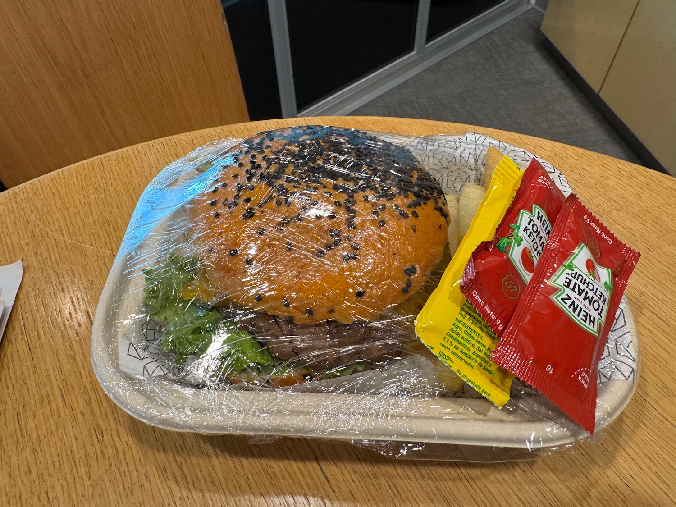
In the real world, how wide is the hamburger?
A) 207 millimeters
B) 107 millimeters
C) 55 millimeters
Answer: B)
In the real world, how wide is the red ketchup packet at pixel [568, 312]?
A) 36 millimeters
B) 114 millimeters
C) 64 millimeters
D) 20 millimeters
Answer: A)
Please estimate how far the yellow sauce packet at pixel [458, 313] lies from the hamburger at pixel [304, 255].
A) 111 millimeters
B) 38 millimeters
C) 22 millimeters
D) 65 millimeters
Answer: D)
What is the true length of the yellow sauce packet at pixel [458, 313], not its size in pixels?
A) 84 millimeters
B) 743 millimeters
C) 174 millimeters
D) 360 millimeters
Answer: A)
